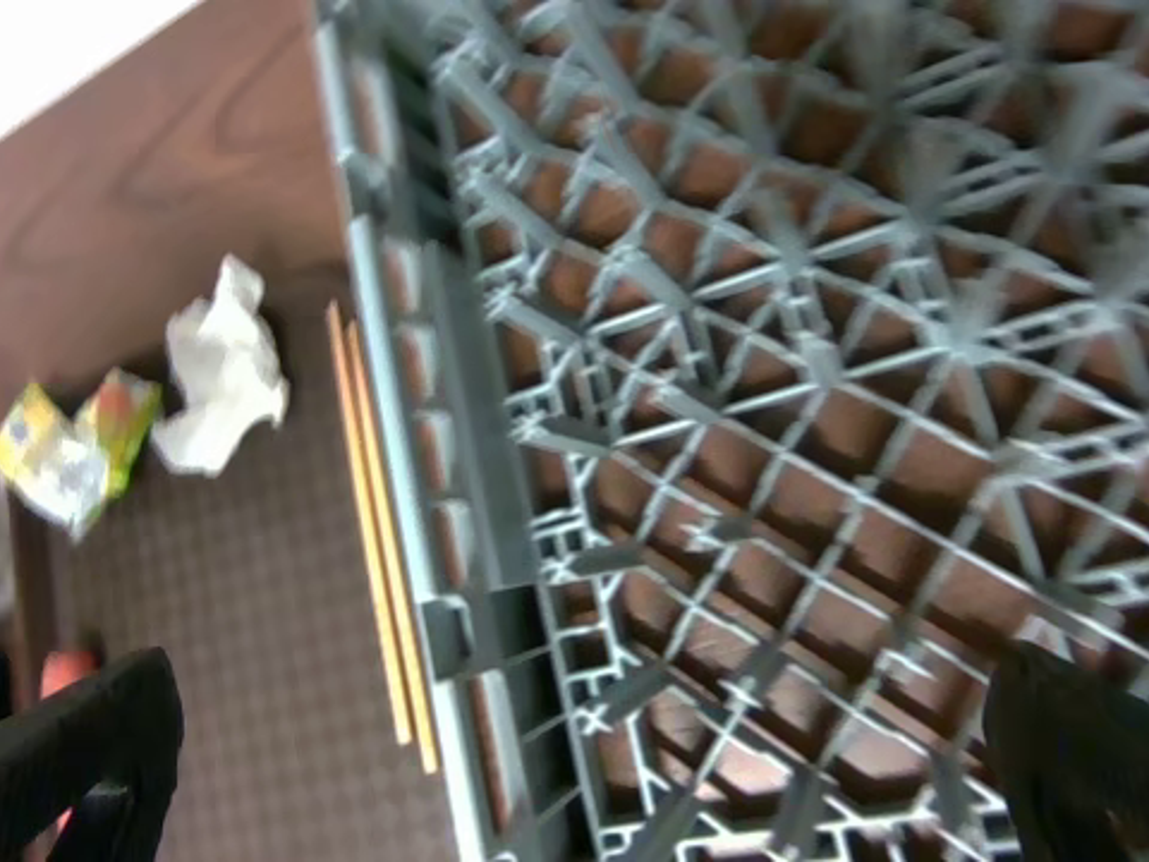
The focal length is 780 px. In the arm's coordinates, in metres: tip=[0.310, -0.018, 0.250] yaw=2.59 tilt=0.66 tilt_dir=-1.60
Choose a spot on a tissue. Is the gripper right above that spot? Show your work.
Tissue: pixel (223, 357)
Spot straight below the gripper: (807, 587)
Offset right in the image ≈ -0.317 m
Offset up in the image ≈ 0.117 m
Image right, in the arm's axes = (cos(yaw), sin(yaw)) = (cos(2.59), sin(2.59)) = (-0.852, 0.524)
Image up, in the arm's axes = (-sin(yaw), cos(yaw)) = (-0.524, -0.852)
Move = offset right · image right + offset up · image up = -0.317 · (-0.852, 0.524) + 0.117 · (-0.524, -0.852) = (0.209, -0.266) m
New position = tip + move = (0.310, -0.018) + (0.209, -0.266) = (0.519, -0.284) m
Length of the move = √(0.209² + (-0.266)²) = 0.338 m
Lined up (within 0.02 m)? 0.338 ≥ 0.02, so no
